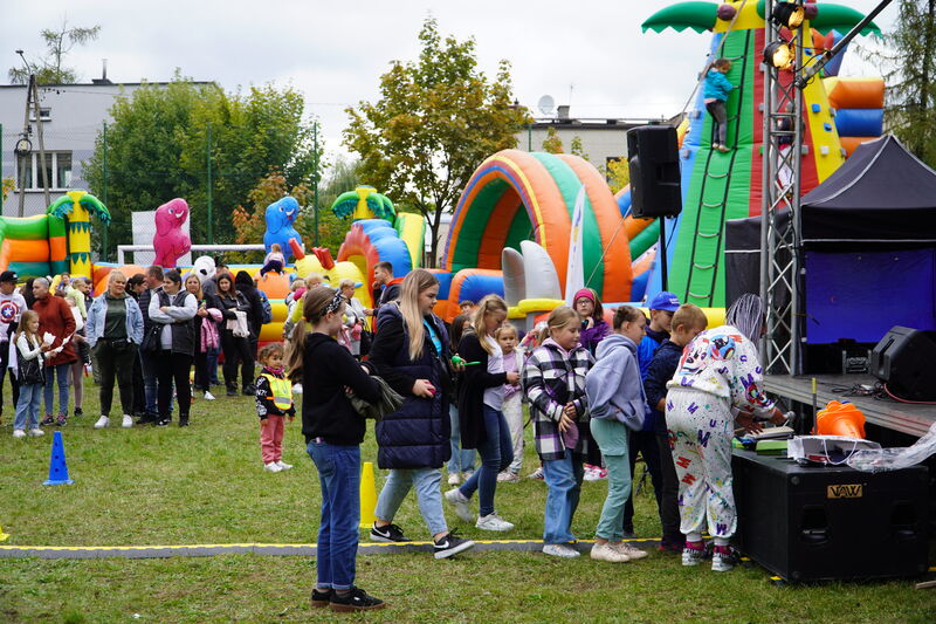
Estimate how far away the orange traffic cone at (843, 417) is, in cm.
700.0
